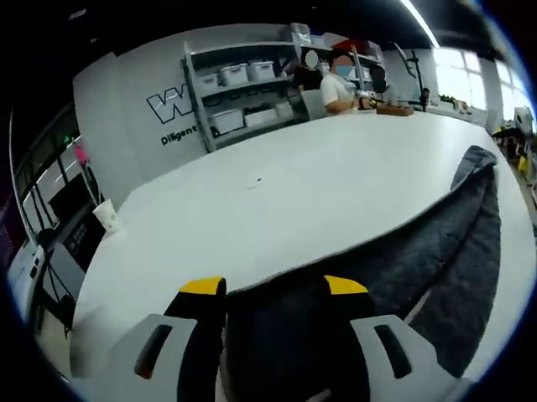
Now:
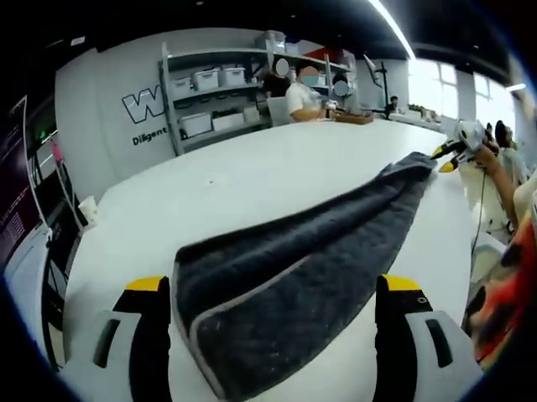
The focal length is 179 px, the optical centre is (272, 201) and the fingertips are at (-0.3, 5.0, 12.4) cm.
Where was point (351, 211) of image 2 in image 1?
[459, 221]
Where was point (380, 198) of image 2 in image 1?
[476, 201]
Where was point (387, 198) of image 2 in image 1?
[480, 202]
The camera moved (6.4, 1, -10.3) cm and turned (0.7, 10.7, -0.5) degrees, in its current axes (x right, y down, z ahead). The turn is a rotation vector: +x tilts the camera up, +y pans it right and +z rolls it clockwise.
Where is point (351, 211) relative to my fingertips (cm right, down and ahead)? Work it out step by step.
Same point in image 1: (459, 221)
Lens distortion: too large to triangulate
Estimated depth ≈ 24.9 cm
Right of the camera ≈ 11.8 cm
Down from the camera ≈ 1.5 cm
From the fingertips = (right, down, depth) − fingertips = (11.8, 1.5, 24.9) − (-0.3, 5.0, 12.4) = (12.1, -3.5, 12.5) cm
Is that point where the fingertips would close? no
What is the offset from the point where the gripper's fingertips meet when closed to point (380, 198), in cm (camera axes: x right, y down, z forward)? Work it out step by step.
Same point in image 1: (476, 201)
Lens distortion: too large to triangulate
Estimated depth ≈ 26.9 cm
Right of the camera ≈ 18.8 cm
Down from the camera ≈ -0.6 cm
From the fingertips = (right, down, depth) − fingertips = (18.8, -0.6, 26.9) − (-0.3, 5.0, 12.4) = (19.1, -5.6, 14.5) cm
Is that point where the fingertips would close? no
